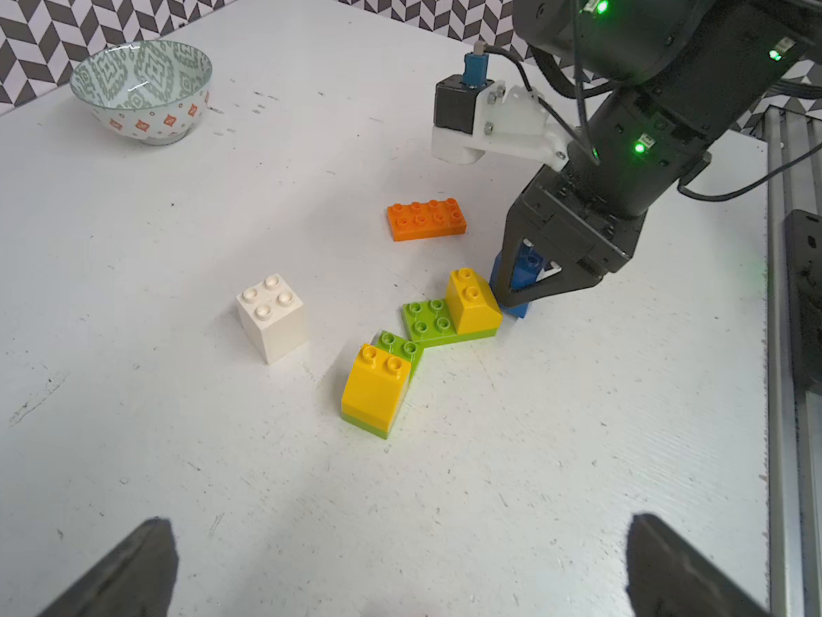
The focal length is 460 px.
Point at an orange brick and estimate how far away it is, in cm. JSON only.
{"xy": [435, 218], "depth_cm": 38.0}
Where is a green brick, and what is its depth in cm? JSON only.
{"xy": [431, 331], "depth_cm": 31.7}
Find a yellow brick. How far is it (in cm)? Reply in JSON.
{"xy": [472, 308], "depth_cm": 30.9}
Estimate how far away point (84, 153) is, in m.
0.422
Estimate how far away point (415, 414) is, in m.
0.287
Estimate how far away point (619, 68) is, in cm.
20.7
